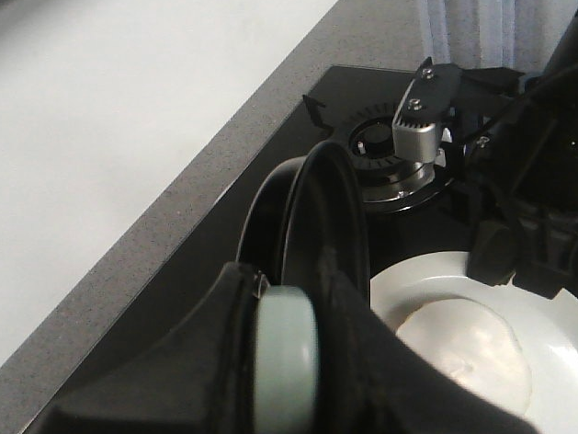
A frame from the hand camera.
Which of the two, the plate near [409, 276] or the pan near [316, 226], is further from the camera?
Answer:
the plate
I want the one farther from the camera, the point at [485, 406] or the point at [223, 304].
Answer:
the point at [223, 304]
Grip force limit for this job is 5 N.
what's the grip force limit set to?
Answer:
5 N
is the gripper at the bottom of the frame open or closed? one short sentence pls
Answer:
It looks closed around a pale green handle.
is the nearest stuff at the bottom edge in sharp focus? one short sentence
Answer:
No, the nearest parts at the bottom edge are blurry.
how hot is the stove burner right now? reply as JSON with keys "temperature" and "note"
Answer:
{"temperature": null, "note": "can't tell the burner's temperature from a photo"}
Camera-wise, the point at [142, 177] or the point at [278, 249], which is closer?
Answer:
the point at [278, 249]
